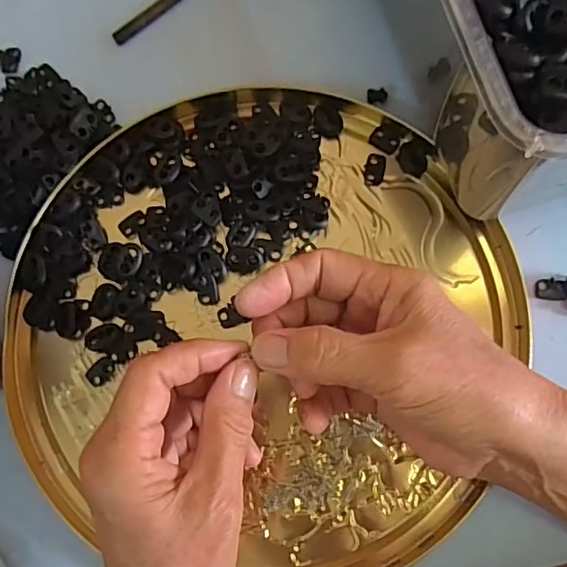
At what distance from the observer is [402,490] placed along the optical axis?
307 mm

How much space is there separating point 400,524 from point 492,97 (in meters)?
0.222

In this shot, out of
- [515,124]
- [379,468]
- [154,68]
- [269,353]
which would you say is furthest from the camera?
[154,68]

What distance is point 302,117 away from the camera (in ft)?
1.201

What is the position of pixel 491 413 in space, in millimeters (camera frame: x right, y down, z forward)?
(81, 51, 215)

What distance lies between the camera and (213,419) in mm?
226

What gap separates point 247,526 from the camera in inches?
11.94

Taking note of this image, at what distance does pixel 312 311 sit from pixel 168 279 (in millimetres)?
109

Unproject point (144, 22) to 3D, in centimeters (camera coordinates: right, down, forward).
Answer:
(-9.3, -17.0, 39.1)

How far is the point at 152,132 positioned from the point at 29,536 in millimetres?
255

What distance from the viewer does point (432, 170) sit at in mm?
352

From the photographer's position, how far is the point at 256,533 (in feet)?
0.993

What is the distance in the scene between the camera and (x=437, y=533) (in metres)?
0.301

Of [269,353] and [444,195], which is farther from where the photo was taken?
[444,195]

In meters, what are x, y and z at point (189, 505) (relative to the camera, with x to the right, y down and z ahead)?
(-0.037, 0.088, 0.212)

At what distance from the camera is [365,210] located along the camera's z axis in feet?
1.147

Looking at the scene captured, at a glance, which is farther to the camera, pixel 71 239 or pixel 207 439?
pixel 71 239

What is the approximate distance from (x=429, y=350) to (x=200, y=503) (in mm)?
109

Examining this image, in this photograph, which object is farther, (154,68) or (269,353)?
(154,68)

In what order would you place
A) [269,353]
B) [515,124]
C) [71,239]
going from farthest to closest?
[71,239], [269,353], [515,124]

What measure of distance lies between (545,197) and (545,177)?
11 millimetres

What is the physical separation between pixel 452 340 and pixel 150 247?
19.8 centimetres

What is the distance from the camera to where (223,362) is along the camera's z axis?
0.788 feet
